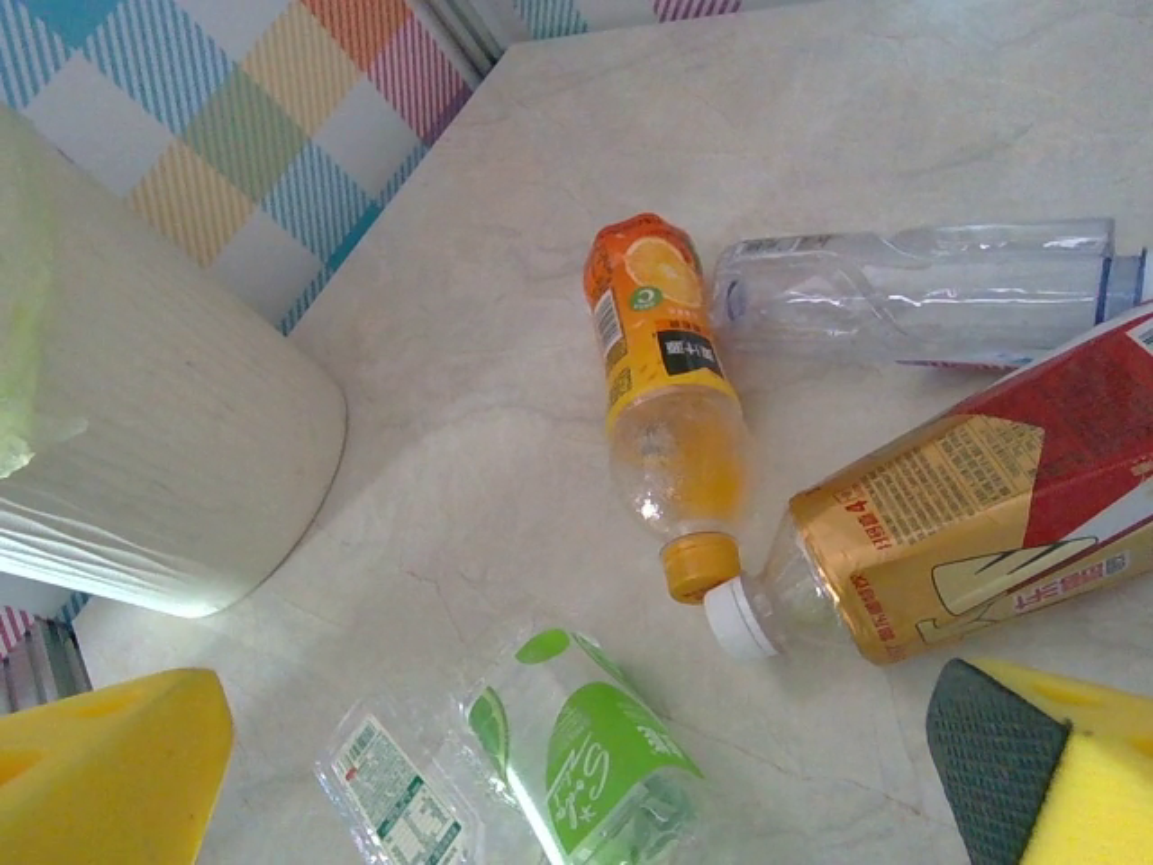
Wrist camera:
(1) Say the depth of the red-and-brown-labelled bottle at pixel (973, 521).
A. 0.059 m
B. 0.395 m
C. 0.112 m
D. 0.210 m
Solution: D. 0.210 m
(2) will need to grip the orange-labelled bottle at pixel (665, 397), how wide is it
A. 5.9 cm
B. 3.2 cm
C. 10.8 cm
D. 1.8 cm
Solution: A. 5.9 cm
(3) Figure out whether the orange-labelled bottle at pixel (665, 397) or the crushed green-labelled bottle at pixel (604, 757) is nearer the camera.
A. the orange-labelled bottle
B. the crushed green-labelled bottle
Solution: B. the crushed green-labelled bottle
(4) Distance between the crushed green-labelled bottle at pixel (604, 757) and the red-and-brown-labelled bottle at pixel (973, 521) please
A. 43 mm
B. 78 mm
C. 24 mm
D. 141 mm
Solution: D. 141 mm
